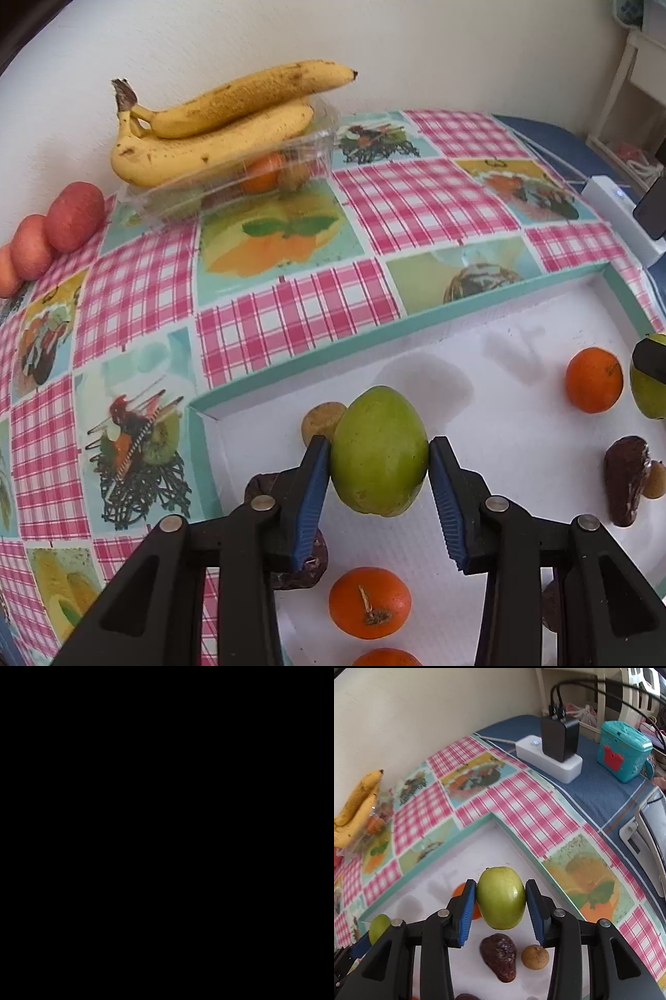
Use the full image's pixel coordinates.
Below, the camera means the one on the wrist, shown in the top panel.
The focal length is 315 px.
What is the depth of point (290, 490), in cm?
8.2
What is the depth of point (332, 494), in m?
0.143
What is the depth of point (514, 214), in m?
0.221
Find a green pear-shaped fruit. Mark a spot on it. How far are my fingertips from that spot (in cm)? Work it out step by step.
Where the fingertips would meet: at (375, 442), depth ≈ 13.1 cm
Green pear-shaped fruit: at (378, 446), depth ≈ 10.4 cm
Forward = object depth − fingertip depth = 10.4 − 13.1 = -2.7 cm
Right of the fingertips ≈ 0.1 cm
Down from the fingertips ≈ -0.6 cm
Distance = √(forward² + right² + down²) = √((-2.7)² + 0.1² + (-0.6)²) = 2.8 cm
